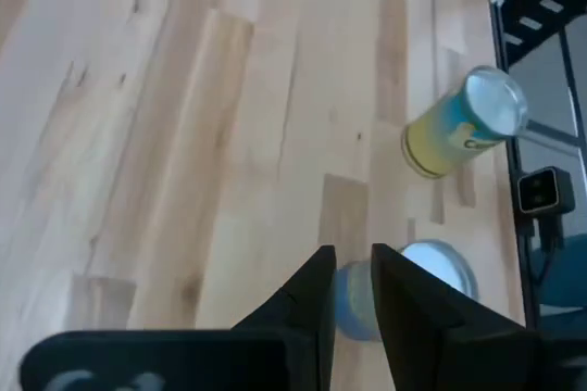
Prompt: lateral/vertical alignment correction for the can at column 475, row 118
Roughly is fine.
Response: 12 cm right and 2 cm up, then it's aligned.

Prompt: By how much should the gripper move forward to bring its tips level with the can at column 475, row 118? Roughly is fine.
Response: 20 cm in the pointing direction.

